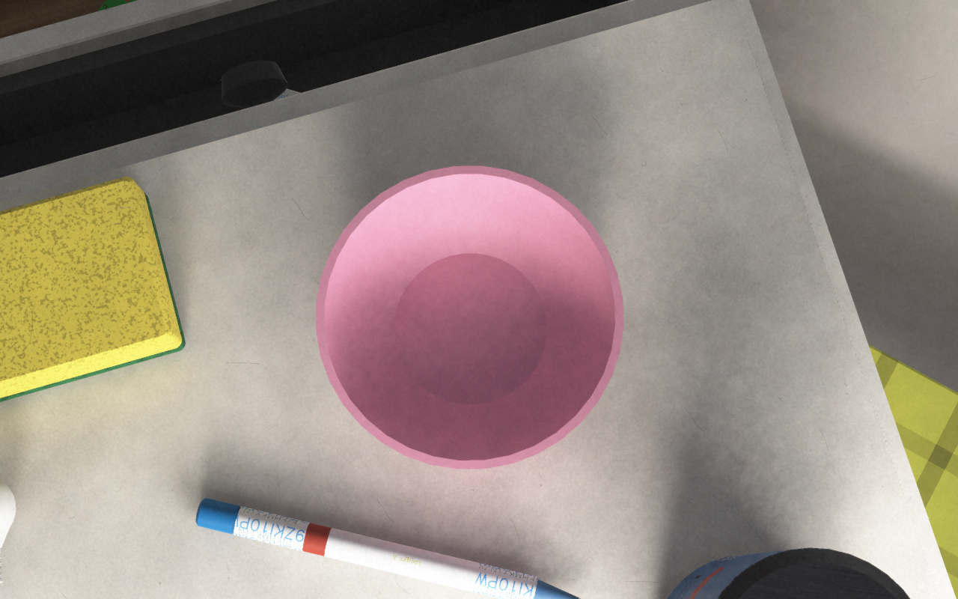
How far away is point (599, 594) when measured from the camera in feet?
1.79

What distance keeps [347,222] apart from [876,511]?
0.22 metres

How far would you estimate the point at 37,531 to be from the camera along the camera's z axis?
21.61 inches

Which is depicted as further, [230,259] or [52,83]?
[52,83]

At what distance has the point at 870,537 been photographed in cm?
54.8

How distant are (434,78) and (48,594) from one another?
235 millimetres

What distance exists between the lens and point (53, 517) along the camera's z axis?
550 mm

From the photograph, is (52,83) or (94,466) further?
(52,83)

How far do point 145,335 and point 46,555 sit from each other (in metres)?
0.09

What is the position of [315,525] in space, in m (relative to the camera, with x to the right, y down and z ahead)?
(-0.058, 0.080, 0.542)

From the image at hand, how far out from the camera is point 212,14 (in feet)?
2.29

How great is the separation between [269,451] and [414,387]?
57 mm

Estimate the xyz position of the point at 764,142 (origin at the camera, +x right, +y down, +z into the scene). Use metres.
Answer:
(0.107, -0.059, 0.575)

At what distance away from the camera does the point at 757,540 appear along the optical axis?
0.55m

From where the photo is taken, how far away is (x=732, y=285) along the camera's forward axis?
56.5 centimetres

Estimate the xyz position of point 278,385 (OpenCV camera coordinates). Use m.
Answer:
(-0.073, 0.031, 0.558)

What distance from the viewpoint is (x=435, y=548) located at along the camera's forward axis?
0.55 metres

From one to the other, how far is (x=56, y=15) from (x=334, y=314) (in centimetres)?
41.2

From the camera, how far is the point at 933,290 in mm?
1383

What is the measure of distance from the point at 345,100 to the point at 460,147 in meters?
0.05
